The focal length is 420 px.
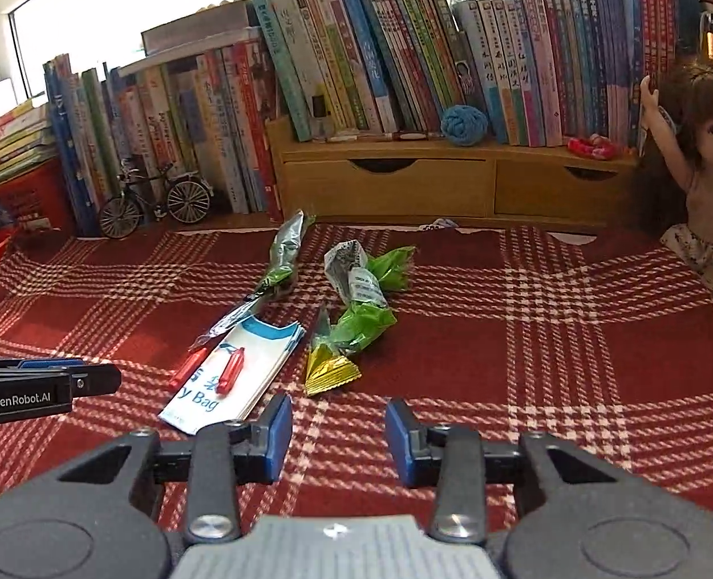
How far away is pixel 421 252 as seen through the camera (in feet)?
1.349

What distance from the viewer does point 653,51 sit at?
0.341m

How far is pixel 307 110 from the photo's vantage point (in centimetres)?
48.5

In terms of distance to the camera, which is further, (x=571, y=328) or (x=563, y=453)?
(x=571, y=328)

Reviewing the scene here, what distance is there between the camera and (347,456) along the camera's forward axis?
237mm

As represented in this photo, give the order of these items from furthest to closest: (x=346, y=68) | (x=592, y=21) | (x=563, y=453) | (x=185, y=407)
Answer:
(x=346, y=68), (x=592, y=21), (x=185, y=407), (x=563, y=453)

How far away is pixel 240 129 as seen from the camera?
50.2cm

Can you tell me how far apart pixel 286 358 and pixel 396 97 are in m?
0.352

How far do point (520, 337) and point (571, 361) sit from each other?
0.147ft

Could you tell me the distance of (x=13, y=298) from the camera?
16.85 inches

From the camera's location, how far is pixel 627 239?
13.99 inches

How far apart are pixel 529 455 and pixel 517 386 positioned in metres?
0.208

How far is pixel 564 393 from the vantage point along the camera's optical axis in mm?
256

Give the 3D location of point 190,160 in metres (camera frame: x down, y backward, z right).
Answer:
(-0.180, -0.539, -0.228)

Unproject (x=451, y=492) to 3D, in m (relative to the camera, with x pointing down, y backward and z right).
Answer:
(0.034, -0.064, 0.016)

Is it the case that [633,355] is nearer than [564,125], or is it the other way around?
[633,355]

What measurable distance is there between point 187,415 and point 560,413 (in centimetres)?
24.8

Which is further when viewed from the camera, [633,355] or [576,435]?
[633,355]

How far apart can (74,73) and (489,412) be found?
631mm

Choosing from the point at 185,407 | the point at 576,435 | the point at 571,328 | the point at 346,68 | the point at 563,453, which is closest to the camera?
the point at 563,453

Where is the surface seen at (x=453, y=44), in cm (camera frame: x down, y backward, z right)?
(-28.2, -42.4, 11.4)

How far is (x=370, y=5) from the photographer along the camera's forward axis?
0.417m

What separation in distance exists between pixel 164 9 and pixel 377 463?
75.0 centimetres
